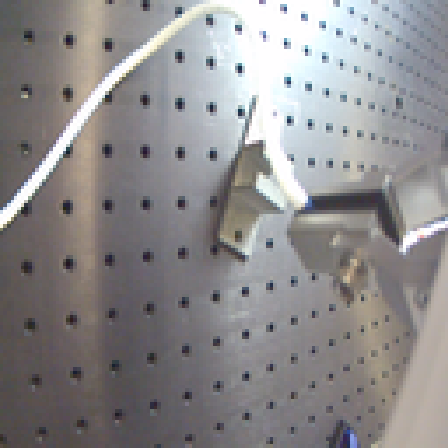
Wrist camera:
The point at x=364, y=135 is 0.000 m above the table.
